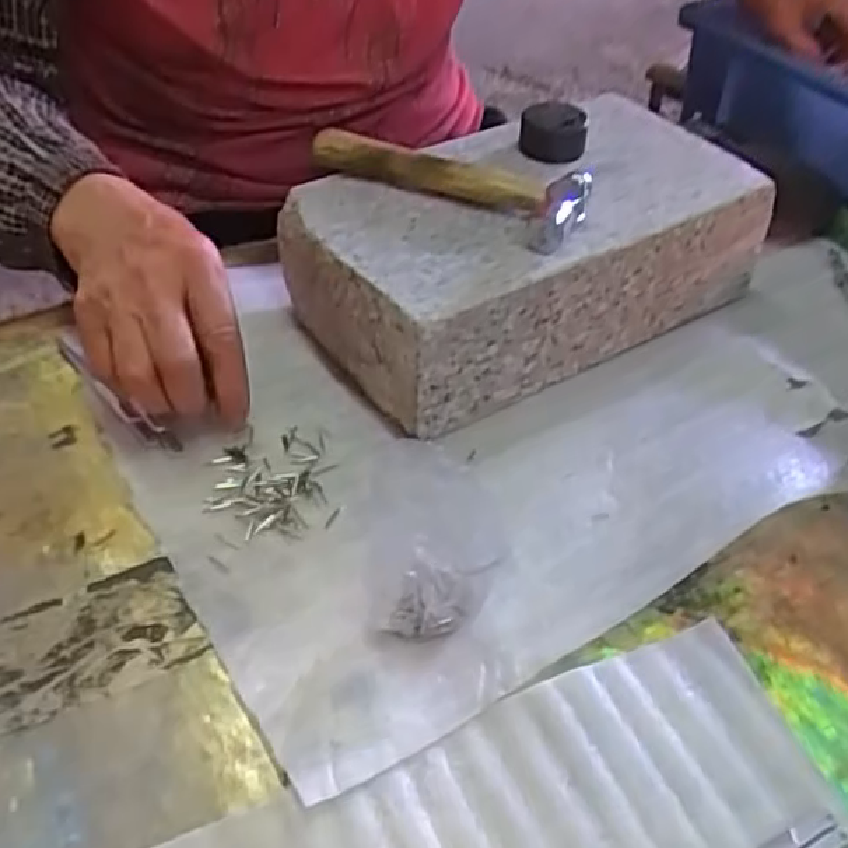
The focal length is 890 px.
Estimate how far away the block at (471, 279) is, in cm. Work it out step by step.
Edges: (302, 326), (774, 185)
True span: about 28.0 cm
Span in pixels = sqrt((774 - 302)^2 + (326 - 185)^2) = 493 px
Depth = focal length * true span / span in pixels = 890 * 28.0 / 493 = 50.5 cm
